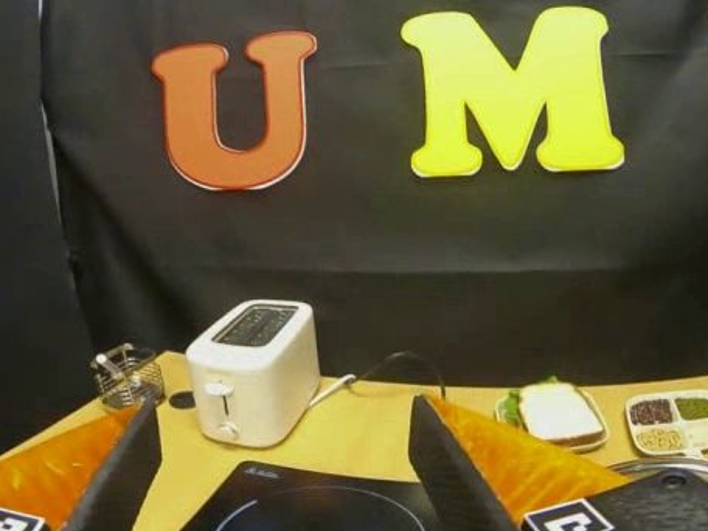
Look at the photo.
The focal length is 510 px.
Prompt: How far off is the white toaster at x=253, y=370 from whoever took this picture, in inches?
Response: approximately 21.6 inches

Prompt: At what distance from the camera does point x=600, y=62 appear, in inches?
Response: approximately 25.1 inches

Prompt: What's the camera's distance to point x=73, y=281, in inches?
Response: approximately 35.8 inches

